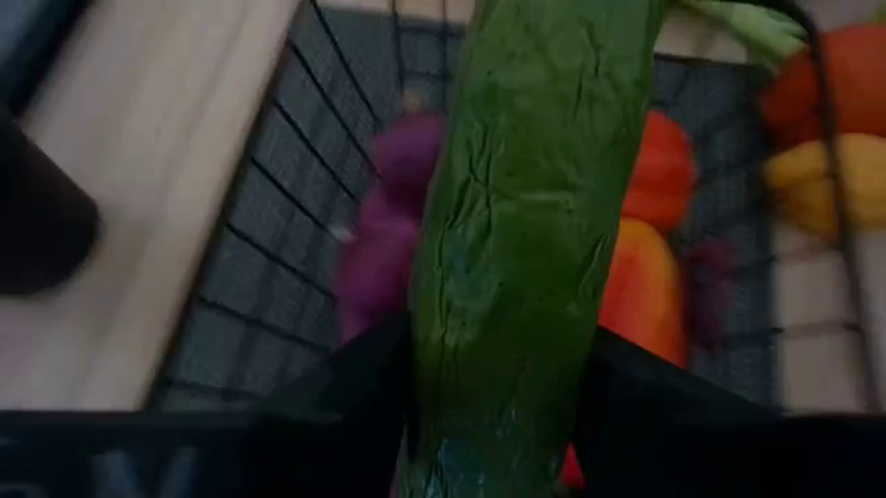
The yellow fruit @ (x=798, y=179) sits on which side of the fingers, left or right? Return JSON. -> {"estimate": "right"}
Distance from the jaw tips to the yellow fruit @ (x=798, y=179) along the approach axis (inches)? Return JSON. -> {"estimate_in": 6.5}
